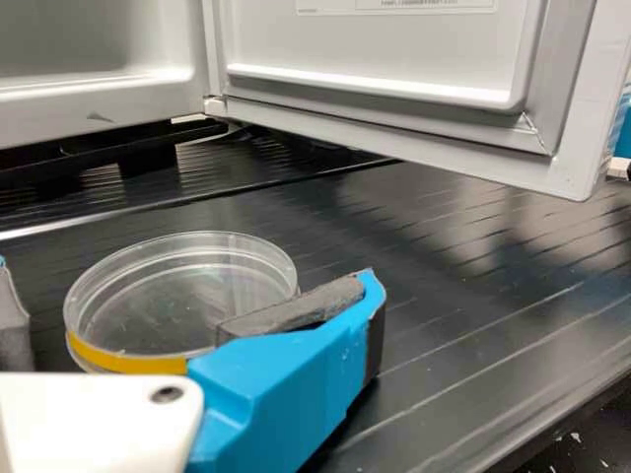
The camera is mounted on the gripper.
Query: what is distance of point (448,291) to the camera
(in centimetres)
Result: about 22.1 centimetres
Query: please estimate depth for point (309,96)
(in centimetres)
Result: about 33.1 centimetres
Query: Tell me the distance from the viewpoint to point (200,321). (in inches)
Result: about 7.5 inches
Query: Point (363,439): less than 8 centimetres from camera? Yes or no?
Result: no
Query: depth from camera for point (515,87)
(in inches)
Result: about 8.7 inches
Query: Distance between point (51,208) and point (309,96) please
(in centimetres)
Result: about 20.2 centimetres
